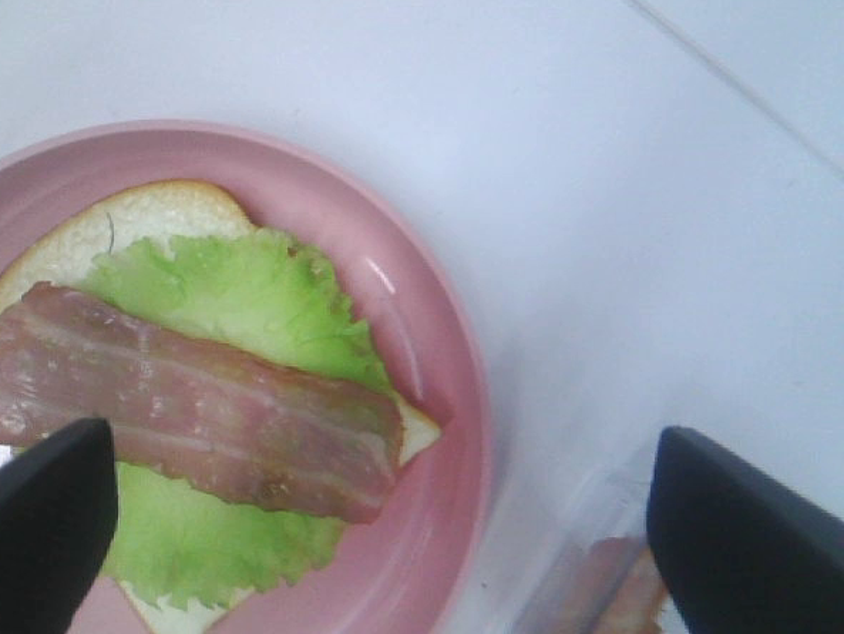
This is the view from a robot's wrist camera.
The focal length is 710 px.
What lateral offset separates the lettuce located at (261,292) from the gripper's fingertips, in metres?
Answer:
That's 0.039 m left.
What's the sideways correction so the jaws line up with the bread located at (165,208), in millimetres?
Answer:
About 70 mm left.
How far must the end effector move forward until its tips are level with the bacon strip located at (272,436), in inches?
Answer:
That'd be 3.5 in.
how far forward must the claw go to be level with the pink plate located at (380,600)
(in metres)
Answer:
The pink plate located at (380,600) is 0.089 m ahead.
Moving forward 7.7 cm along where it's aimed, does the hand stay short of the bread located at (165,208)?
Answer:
Yes
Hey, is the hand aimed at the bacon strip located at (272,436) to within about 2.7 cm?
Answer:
No
